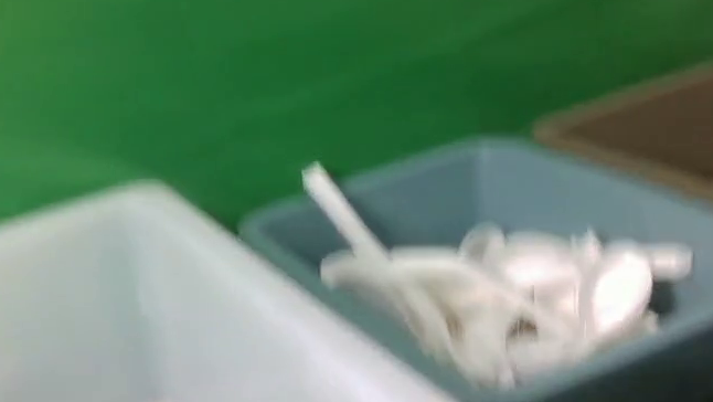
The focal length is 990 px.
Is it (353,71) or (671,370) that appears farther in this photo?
(353,71)

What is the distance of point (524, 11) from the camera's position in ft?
2.48

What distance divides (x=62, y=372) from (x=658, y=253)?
37.4cm

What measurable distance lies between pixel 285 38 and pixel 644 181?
0.816 ft

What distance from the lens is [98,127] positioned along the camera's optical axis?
62.6 centimetres

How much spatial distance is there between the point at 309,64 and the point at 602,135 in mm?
242

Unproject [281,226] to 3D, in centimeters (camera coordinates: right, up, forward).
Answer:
(-5.1, -1.8, 68.3)

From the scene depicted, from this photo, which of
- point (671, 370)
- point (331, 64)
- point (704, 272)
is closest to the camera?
point (671, 370)

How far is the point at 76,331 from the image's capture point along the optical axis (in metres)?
0.62

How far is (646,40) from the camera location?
81.9 centimetres

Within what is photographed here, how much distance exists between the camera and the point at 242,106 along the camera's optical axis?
0.67m

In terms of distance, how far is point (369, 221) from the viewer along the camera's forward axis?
0.71 m

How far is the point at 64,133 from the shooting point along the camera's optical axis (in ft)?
2.02

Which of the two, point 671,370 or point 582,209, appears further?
point 582,209

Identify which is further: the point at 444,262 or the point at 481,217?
the point at 481,217

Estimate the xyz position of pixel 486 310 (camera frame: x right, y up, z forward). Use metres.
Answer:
(0.077, -0.065, 0.598)

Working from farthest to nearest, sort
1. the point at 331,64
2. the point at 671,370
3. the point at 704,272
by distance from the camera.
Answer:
the point at 331,64, the point at 704,272, the point at 671,370

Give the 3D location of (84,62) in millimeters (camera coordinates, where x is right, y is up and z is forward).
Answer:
(-169, 86, 611)

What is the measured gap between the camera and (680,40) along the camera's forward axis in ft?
2.74

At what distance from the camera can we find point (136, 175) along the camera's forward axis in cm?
64.7

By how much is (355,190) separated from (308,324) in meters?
0.28

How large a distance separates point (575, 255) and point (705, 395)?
116 mm

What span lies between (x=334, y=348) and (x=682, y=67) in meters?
0.54
